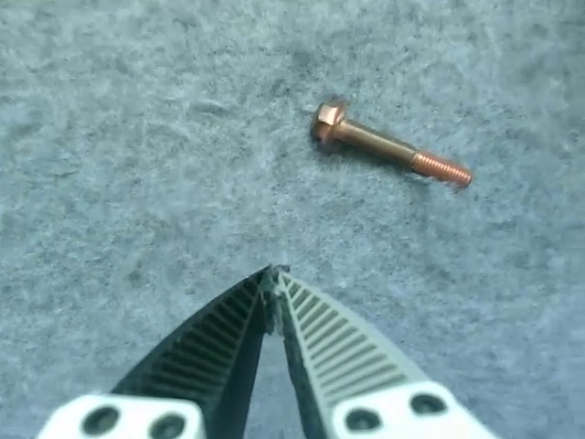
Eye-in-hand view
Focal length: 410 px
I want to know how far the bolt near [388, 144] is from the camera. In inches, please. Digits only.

7.0

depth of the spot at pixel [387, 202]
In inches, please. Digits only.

7.4

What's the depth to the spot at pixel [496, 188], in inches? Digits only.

7.5

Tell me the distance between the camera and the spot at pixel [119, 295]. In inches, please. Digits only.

7.4

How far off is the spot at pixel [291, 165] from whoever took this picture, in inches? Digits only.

7.3

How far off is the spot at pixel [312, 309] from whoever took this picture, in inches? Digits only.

4.3

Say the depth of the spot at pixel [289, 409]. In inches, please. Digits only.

7.8

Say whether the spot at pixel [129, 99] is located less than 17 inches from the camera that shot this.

Yes.

